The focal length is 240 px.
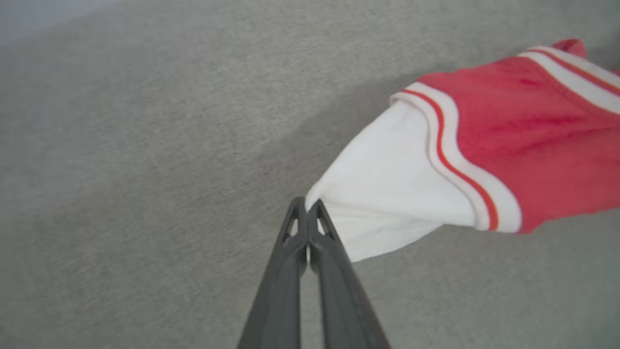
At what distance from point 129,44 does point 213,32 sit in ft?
0.211

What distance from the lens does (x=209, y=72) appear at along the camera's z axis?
0.175 meters

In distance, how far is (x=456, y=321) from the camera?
0.155 m

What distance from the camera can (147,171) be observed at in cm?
15.7

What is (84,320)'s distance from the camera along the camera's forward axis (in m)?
0.138

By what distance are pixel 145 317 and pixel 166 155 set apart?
0.101 m

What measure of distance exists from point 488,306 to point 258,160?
188 millimetres

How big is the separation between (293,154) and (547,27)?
0.283 metres

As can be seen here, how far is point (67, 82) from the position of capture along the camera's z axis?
168 mm

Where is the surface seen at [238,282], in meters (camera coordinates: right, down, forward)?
(-0.043, 0.072, 0.148)

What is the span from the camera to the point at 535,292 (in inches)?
6.49

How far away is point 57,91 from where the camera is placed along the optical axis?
0.544 ft

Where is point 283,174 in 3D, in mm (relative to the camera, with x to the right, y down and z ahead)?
(-17, 5, 162)

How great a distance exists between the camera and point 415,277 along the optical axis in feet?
0.516

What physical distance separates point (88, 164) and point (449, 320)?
26.3cm

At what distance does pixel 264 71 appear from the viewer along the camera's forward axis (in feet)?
0.584

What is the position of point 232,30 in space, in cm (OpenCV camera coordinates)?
(-5.9, -10.6, 18.4)

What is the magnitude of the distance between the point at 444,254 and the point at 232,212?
0.146m
